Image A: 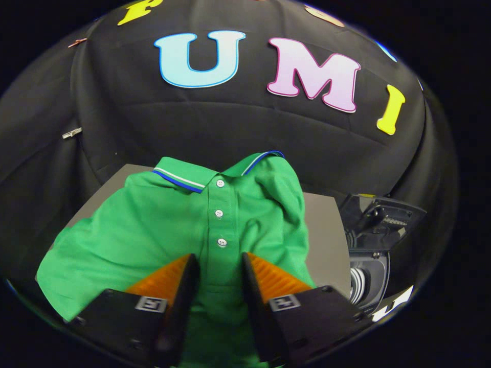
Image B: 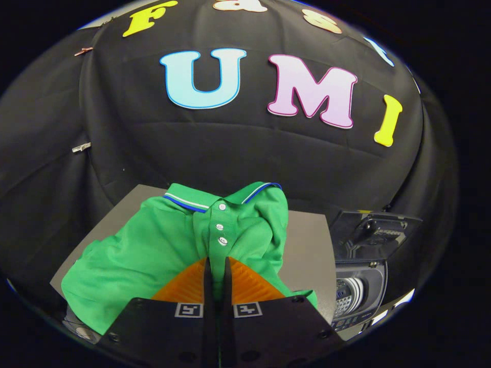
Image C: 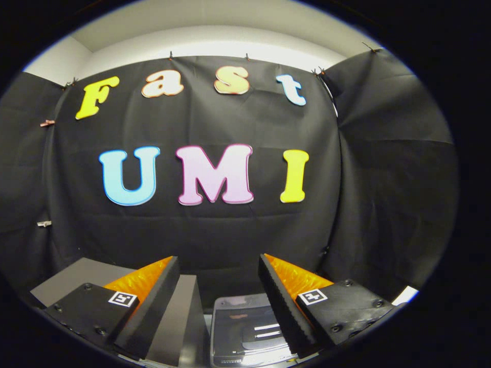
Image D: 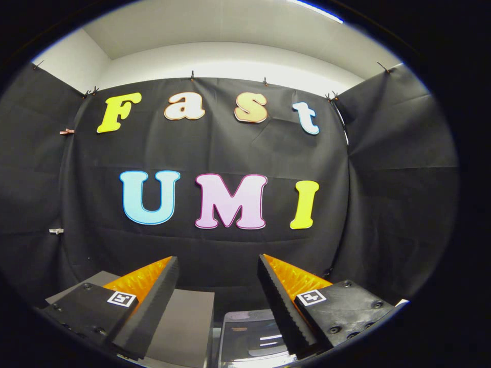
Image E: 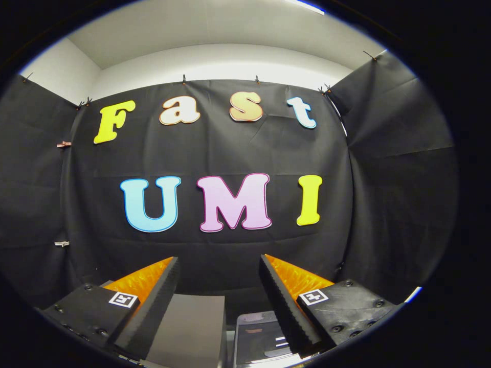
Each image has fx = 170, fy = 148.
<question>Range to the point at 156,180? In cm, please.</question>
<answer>Around 76.8 cm.</answer>
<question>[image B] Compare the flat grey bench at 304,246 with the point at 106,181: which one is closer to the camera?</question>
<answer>The flat grey bench at 304,246.</answer>
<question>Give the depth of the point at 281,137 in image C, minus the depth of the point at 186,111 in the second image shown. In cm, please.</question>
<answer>24.9 cm.</answer>
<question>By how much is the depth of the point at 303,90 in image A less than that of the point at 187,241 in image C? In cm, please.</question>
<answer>25.5 cm.</answer>
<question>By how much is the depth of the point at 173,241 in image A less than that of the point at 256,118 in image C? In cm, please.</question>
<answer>67.4 cm.</answer>
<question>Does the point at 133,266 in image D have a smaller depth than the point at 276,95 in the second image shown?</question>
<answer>No.</answer>
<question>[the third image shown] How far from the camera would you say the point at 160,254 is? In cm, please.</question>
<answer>Around 72.2 cm.</answer>
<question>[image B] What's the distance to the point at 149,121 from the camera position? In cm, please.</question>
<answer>Around 61.5 cm.</answer>
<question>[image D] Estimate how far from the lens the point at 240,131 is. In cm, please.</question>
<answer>Around 89.1 cm.</answer>
